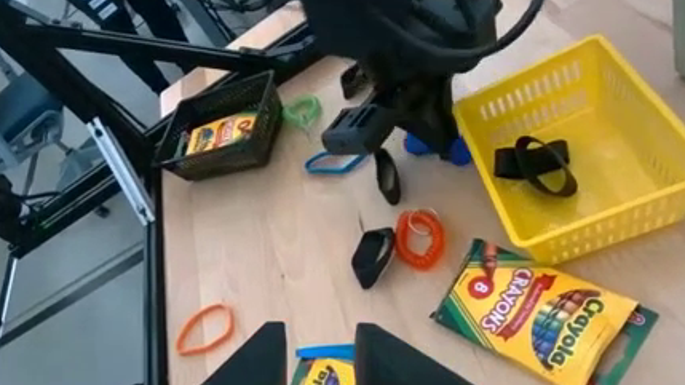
- Find the offset of the yellow tray at (578, 99) from the fingertip point, expressed in the gripper frame. I need it in centimeters. Just the number. Count right and down and forward as positive.
= (22.6, -2.9, 32.8)
- What advance is still needed to bring the fingertips level with the yellow crayon box at (546, 318) in centimeters? Just the number.
= 20.0
- Is the yellow crayon box at (546, 318) on the left or right of the gripper as seen in the photo?
= right
